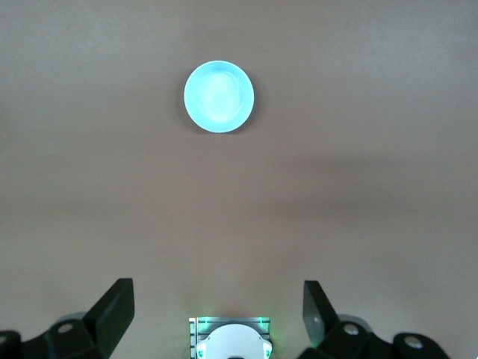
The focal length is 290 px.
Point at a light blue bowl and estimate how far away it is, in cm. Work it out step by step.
Position in the image: (218, 90)
Edge pixels: (218, 60), (218, 132)
Size in the image = 132 - 60 = 72 px
Physical size ≈ 12.3 cm
Distance = focal length × physical size / size in the image = 290 × 12.3 / 72 = 49.5 cm
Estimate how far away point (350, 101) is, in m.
0.551
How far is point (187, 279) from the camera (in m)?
0.660
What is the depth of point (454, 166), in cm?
60.2
